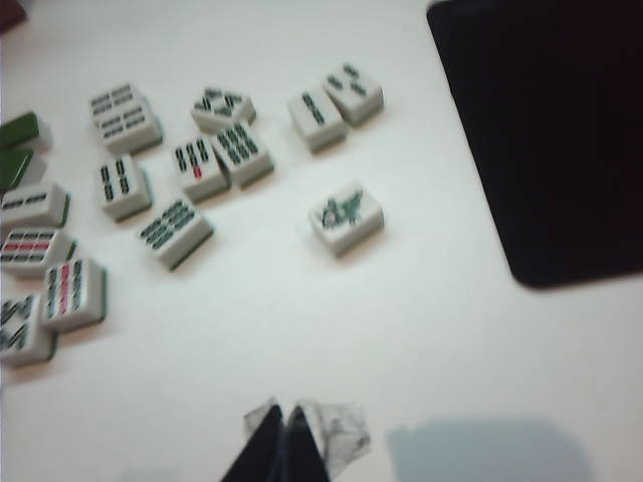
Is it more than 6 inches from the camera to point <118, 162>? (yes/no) yes
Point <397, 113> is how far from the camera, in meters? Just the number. 0.375
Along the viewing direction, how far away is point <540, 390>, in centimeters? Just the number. 25.5
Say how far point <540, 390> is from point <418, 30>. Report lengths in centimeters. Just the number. 32.2
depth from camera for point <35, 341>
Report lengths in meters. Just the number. 0.302
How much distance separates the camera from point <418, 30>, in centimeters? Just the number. 41.8
